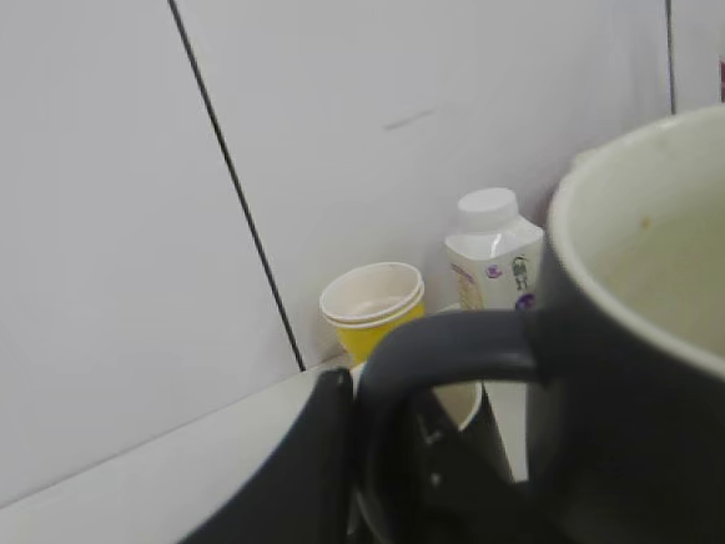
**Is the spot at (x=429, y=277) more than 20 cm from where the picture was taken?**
yes

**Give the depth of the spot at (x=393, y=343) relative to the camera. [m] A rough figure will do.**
0.10 m

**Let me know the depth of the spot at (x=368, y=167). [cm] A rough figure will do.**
47 cm

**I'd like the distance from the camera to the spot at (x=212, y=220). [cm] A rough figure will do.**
44 cm

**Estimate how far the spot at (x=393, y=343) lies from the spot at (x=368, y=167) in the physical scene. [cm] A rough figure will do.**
39 cm

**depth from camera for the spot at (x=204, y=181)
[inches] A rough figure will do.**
17 in

